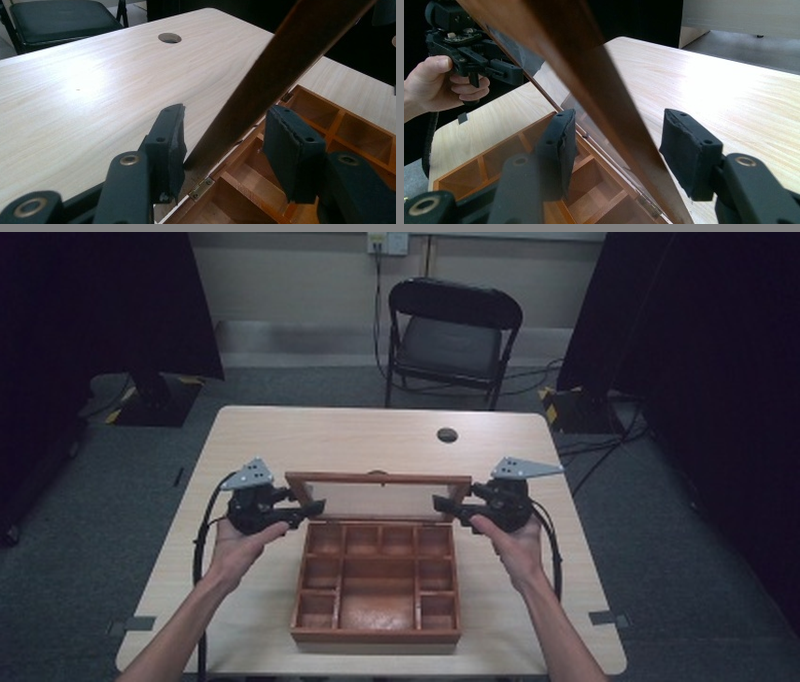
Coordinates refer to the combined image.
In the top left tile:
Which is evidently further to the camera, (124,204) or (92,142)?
(92,142)

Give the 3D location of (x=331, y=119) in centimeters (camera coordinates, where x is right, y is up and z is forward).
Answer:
(17.7, -1.0, 29.0)

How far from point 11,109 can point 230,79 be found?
1.029 feet

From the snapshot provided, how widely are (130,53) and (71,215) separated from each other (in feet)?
1.255

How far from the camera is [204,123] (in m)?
0.308

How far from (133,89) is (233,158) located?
0.202 metres

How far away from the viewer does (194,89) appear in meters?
0.358

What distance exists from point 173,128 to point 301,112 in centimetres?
28.3

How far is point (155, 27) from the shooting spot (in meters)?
0.504

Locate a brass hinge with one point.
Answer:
(201,188)

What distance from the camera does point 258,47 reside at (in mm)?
504

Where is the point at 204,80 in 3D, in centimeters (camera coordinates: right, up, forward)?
(1.2, 5.4, 38.1)

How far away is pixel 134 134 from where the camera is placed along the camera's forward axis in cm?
27.7

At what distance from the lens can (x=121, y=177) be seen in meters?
0.062

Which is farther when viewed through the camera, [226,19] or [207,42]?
[226,19]

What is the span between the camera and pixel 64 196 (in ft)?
0.699

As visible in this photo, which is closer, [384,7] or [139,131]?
[384,7]

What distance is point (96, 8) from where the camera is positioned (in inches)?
43.00
